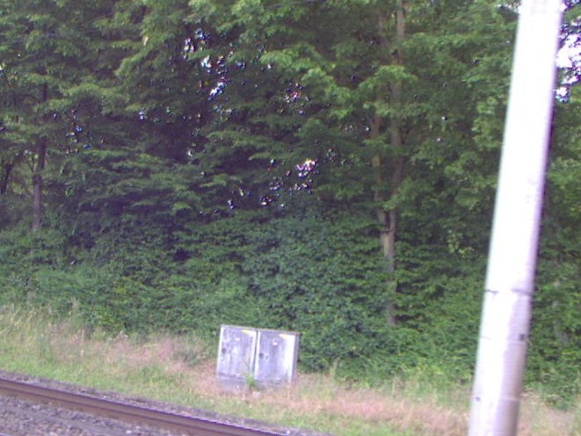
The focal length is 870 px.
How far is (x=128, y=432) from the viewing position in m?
10.1

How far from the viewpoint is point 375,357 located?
18.4 metres

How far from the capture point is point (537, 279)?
8303mm

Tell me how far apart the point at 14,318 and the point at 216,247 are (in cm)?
577

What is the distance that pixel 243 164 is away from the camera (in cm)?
2186

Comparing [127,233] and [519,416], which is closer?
[519,416]

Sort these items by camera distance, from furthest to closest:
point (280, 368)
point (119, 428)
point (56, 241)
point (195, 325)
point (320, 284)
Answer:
point (56, 241) > point (195, 325) > point (320, 284) > point (280, 368) > point (119, 428)

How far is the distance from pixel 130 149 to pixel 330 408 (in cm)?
788

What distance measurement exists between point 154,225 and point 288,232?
3.35 m

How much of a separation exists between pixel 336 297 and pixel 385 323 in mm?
1120

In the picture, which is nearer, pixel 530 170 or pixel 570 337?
pixel 530 170

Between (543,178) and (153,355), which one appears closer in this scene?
(543,178)

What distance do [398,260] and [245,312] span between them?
11.5 ft

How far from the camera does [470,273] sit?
18.2 metres

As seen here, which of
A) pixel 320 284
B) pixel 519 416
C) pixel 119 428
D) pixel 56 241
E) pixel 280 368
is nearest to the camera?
pixel 519 416

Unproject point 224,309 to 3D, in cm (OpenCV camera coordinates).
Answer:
(-148, 196, 1954)

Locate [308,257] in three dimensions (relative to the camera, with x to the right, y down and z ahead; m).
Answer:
(0.34, 0.81, 18.84)

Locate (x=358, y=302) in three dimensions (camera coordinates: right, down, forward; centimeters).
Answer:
(138, 172, 1862)

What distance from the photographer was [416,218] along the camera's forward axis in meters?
18.1

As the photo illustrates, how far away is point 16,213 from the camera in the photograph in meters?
22.9

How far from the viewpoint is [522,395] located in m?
8.14

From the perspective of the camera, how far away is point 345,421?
14.0 m

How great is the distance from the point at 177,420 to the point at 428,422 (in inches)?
152
